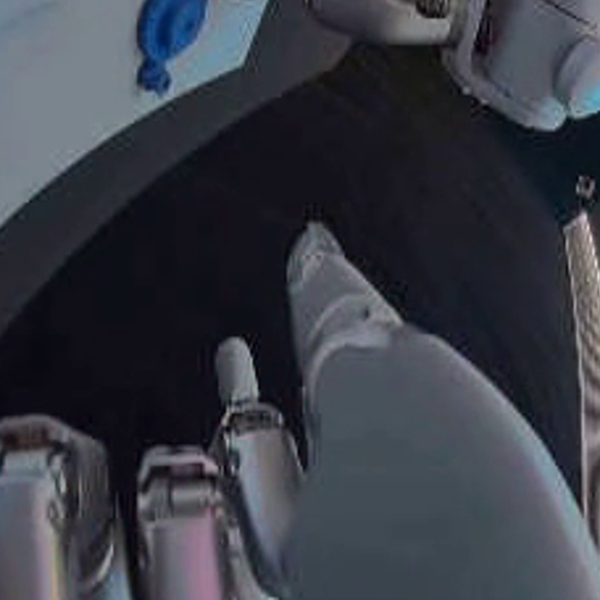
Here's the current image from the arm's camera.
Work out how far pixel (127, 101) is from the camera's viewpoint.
0.263 m.

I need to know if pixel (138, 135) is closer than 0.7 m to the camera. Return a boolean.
True

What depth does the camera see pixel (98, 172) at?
0.296 m.

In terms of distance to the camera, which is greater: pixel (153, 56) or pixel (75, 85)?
Pixel (153, 56).

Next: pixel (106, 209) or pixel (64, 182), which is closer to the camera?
Pixel (64, 182).

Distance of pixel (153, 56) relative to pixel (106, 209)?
0.150 m.

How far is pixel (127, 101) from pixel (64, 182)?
0.071 m.

